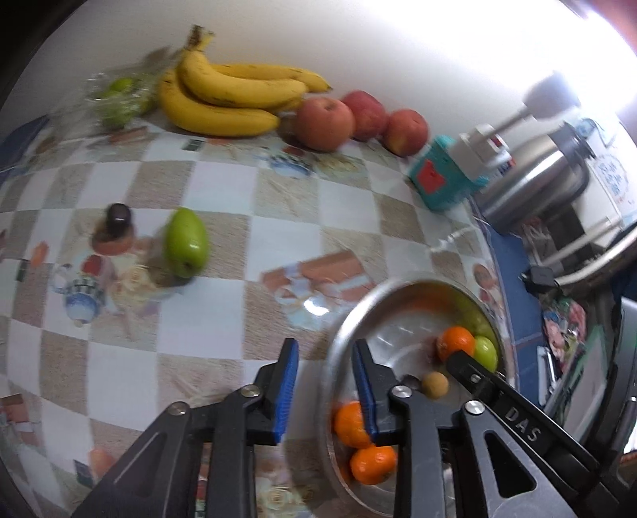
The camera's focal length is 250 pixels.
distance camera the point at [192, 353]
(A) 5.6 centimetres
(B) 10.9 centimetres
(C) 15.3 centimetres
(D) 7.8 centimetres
(C) 15.3 centimetres
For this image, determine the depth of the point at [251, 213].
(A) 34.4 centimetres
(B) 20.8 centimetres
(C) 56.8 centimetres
(B) 20.8 centimetres
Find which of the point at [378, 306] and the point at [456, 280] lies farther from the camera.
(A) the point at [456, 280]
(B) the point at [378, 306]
(A) the point at [456, 280]
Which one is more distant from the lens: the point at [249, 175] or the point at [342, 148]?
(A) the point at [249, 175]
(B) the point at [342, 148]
(B) the point at [342, 148]
